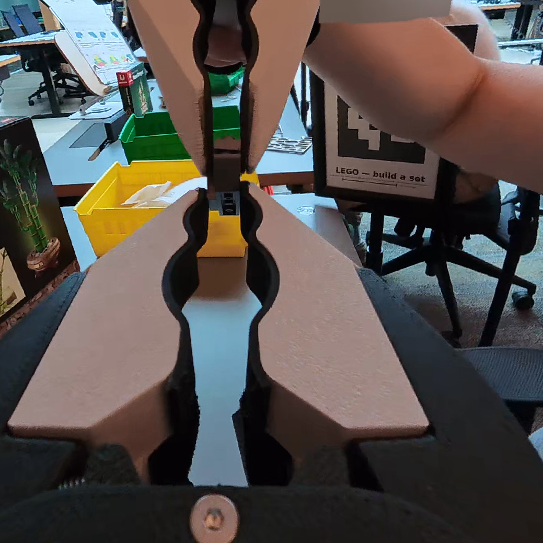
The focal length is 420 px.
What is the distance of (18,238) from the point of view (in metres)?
0.54

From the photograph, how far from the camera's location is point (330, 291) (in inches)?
3.63

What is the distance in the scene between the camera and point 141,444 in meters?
0.07

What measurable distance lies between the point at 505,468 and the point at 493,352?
678mm

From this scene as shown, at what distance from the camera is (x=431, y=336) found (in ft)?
0.28

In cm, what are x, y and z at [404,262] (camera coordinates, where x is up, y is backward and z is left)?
(5.6, -168.1, -48.6)

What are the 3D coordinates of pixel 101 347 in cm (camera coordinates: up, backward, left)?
(-1.3, -7.6, 3.2)

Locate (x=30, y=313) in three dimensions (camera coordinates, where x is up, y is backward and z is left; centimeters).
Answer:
(-0.8, -8.1, 4.9)

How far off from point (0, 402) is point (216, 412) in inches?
16.84

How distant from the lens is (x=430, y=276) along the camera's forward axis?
1.74 meters

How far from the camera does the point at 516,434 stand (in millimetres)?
71

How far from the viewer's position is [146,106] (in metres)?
1.36

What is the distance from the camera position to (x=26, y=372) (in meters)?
0.07

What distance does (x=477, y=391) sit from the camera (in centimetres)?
7.6
